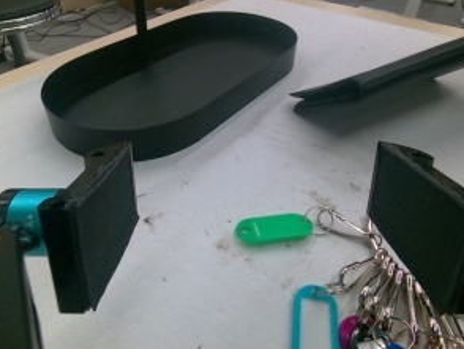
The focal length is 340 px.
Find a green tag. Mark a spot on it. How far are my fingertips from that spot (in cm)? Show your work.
Where the fingertips would meet: at (251, 182), depth ≈ 11.4 cm
Green tag: at (288, 226), depth ≈ 21.2 cm
Forward = object depth − fingertip depth = 21.2 − 11.4 = 9.8 cm
Right of the fingertips ≈ 3.1 cm
Down from the fingertips ≈ 3.4 cm
Straight-line distance = √(forward² + right² + down²) = √(9.8² + 3.1² + 3.4²) = 10.8 cm
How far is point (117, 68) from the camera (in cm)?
37.5
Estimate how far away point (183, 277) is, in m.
0.190
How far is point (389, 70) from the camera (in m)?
0.257
